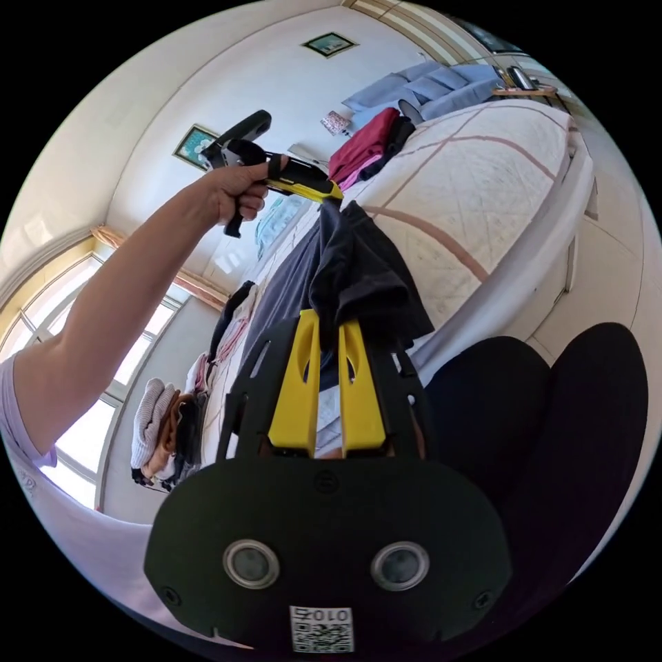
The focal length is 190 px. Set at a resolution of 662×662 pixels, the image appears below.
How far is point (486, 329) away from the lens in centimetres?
19.8

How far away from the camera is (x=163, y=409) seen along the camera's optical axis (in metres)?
0.542

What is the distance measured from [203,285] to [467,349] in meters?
2.771

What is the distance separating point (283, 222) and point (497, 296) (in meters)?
2.014

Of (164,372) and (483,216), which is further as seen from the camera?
(164,372)

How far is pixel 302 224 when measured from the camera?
88.4 centimetres

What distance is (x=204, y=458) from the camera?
487 mm

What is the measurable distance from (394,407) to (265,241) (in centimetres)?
217.4

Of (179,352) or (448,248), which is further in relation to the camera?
(179,352)

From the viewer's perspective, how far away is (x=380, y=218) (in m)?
0.256

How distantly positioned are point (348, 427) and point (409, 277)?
0.182m

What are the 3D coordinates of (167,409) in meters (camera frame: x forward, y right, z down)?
(0.562, -0.626, 0.281)

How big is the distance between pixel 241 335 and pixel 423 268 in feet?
2.181

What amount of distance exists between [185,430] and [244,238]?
2348mm

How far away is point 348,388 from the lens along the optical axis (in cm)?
7.5

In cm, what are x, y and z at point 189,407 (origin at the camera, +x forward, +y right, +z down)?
(63.7, -57.2, 28.8)

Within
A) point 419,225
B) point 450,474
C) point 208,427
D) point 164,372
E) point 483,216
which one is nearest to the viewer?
point 450,474

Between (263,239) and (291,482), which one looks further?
(263,239)

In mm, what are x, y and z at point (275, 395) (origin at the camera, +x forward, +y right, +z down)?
(72, -21, 23)

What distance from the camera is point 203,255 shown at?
2201mm

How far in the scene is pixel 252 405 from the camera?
0.225ft

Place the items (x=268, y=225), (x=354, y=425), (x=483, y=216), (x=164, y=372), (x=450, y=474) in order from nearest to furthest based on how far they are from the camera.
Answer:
(x=450, y=474)
(x=354, y=425)
(x=483, y=216)
(x=164, y=372)
(x=268, y=225)

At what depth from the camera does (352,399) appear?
7.2cm
